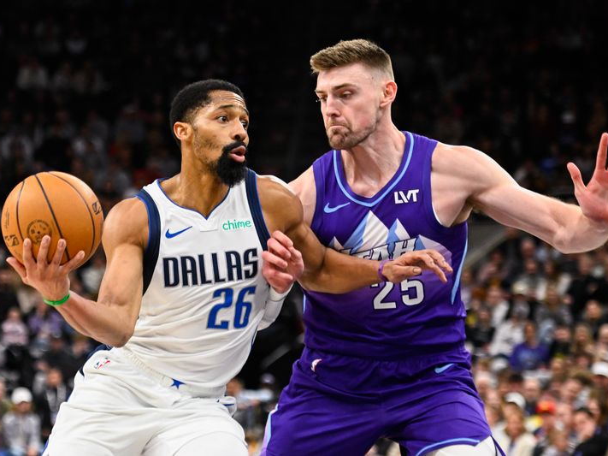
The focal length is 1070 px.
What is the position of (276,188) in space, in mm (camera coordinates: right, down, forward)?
(-144, -207, 5650)

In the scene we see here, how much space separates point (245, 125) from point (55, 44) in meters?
16.8

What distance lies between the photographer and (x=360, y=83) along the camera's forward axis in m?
5.76

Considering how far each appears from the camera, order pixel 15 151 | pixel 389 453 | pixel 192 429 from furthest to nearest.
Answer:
pixel 15 151, pixel 389 453, pixel 192 429

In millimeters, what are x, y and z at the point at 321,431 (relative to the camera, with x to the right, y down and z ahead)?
(95, 1072, 5652)

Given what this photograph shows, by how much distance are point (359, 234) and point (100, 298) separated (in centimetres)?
145

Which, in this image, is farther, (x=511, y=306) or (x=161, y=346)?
(x=511, y=306)

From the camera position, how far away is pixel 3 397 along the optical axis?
13897mm

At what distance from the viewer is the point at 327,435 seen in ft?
18.5

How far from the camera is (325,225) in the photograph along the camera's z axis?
5796 mm

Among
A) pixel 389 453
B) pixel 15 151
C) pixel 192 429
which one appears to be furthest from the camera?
pixel 15 151

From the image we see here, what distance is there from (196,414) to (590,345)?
7862 mm

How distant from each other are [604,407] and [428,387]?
5.33m

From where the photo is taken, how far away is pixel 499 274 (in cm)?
1470

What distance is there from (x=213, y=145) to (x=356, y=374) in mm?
1418

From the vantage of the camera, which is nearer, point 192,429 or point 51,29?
point 192,429

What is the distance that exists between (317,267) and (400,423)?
3.02 feet

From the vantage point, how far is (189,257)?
5339 mm

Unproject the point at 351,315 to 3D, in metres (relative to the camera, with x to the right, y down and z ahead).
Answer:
(0.25, 0.47, 5.75)

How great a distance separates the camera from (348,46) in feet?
19.1

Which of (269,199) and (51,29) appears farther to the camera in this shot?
(51,29)

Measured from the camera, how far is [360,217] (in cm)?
574

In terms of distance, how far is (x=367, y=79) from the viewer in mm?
5789
